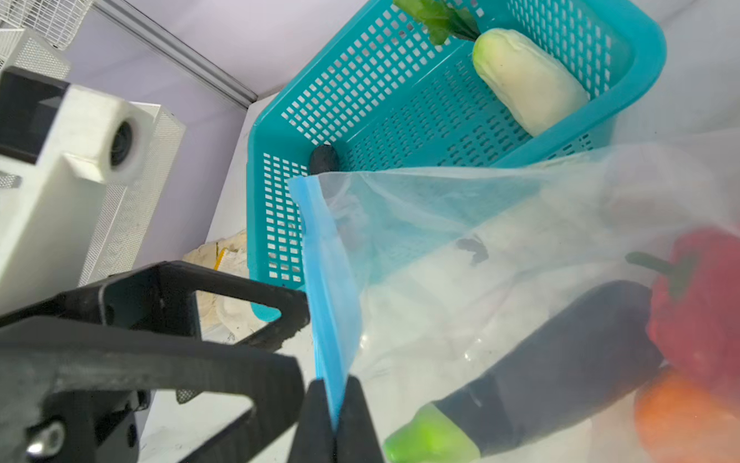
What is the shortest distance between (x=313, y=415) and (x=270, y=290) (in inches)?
4.67

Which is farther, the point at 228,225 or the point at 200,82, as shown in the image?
the point at 200,82

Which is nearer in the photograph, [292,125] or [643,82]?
[643,82]

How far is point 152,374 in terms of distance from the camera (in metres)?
0.095

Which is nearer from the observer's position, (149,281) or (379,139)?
(149,281)

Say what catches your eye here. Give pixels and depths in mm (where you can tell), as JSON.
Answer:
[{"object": "blue zipper", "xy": [327, 287]}, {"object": "white cabbage", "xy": [525, 80], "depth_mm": 307}]

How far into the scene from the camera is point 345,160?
491 mm

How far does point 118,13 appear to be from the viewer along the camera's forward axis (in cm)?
57.0

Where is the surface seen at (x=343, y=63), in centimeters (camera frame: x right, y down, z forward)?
(-3.3, -18.5, 41.9)

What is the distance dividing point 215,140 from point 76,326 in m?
0.713

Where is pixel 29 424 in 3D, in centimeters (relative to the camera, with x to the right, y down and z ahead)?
(-7.9, 4.2, 8.4)

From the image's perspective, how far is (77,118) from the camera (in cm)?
11.8

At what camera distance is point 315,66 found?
41.8cm

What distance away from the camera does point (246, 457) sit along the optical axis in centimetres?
10.5

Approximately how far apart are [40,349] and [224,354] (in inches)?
1.69

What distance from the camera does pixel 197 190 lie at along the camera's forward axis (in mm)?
712

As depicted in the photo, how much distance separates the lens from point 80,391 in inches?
3.87

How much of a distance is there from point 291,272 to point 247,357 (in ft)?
0.953
